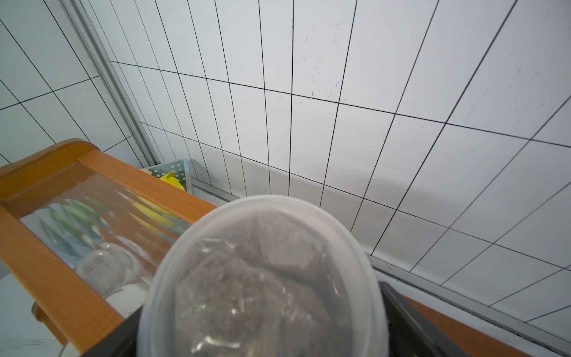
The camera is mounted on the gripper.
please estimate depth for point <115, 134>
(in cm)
60.4
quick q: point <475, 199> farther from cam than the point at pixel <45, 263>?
Yes
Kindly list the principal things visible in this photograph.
The photograph shows a round translucent container with brownish contents, a wood-framed piece with a clear panel, a patterned item with something yellow near the corner, and white tiled walls.
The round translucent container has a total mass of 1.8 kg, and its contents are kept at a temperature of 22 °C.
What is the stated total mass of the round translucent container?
The stated total mass of the round translucent container is 1.8 kg.
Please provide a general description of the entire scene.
A round, translucent container holding brownish contents fills the lower centre of the view. To its left is a wood-framed piece with a clear panel, through which a leaf pattern and pale round objects can be seen. White tiled walls with dark grout lines form the background.
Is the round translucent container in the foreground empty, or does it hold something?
The round translucent container holds brownish contents.
